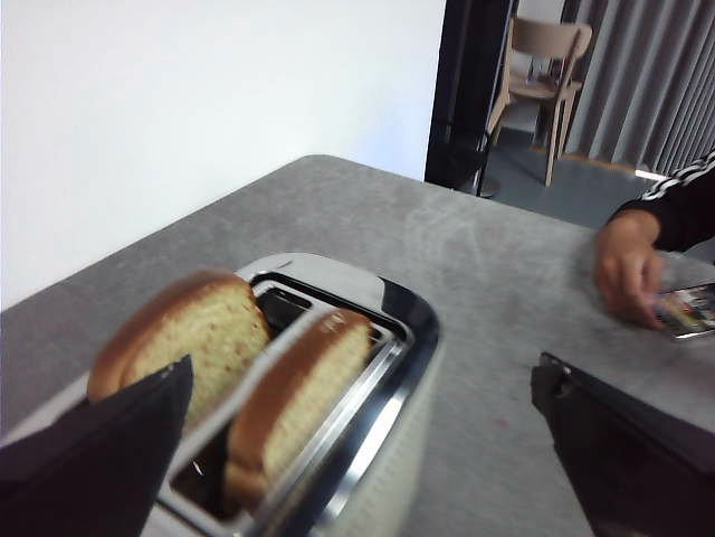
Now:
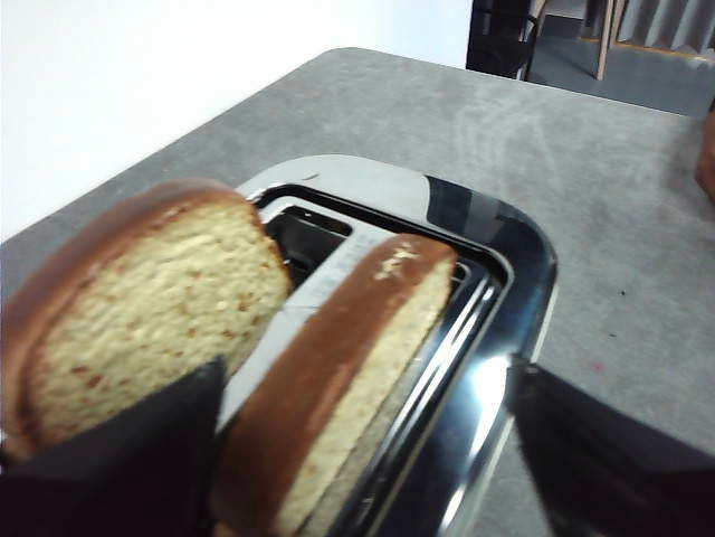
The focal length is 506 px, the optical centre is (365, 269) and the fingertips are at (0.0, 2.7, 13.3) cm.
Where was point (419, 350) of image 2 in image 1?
[348, 380]
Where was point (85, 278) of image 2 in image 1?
[159, 323]
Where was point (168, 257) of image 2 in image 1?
[200, 315]
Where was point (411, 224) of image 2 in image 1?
[350, 302]
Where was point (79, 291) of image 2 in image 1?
[155, 330]
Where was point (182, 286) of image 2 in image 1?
[205, 334]
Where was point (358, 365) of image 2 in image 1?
[309, 377]
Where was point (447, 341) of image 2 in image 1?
[365, 375]
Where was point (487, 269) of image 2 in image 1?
[396, 334]
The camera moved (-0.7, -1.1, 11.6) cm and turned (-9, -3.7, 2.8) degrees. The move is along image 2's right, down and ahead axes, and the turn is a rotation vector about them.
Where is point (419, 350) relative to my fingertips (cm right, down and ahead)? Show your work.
Match in image 1: (348, 380)
Lens distortion: small
Corrected for the turn = (348, 380) rotated by (9, 3.7, -2.8) degrees = (384, 299)
Parallax in y = 299 − 350 = -51 px
Pixels from centre = 299 − 269 = 30 px
Depth = (focal length × move down − pixels from centre × move ahead) / parallax = (506 × (-1.1) − 30 × 11.6) / (-51) = (-556.6 − 348) / (-51) = -904.6 / (-51) = 17.7 cm
Right of the camera = (x − centre x) × depth / focal length = (419 − 365) × 17.7 / 506 = 1.9 cm
Down from the camera = (y − centre y) × depth / focal length = (350 − 269) × 17.7 / 506 = 2.8 cm
From the fingertips = (right, down, depth) − fingertips = (1.9, 2.8, 17.7) − (0.0, 2.7, 13.3) = (1.9, 0.1, 4.4) cm
If I closed now, would that point be between the fingertips? no
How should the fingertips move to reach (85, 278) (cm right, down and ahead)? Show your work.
Match in image 1: (159, 323)
Lens distortion: small
Corrected for the turn = (159, 323) rotated by (9, 3.7, -2.8) degrees = (198, 252)
Parallax in x = 198 − 85 = 113 px
Pixels from centre = 198 − 365 = -167 px
Depth = (focal length × move right − pixels from centre × move ahead) / parallax = (506 × (-0.7) − (-167) × 11.6) / 113 = (-354.2 − (-1937.2)) / 113 = 1583 / 113 = 14.0 cm
Right of the camera = (x − centre x) × depth / focal length = (85 − 365) × 14.0 / 506 = -7.7 cm
Down from the camera = (y − centre y) × depth / focal length = (278 − 269) × 14.0 / 506 = 0.2 cm
From the fingertips = (right, down, depth) − fingertips = (-7.7, 0.2, 14.0) − (0.0, 2.7, 13.3) = (-7.7, -2.5, 0.7) cm
If I closed now, would that point be between the fingertips? no
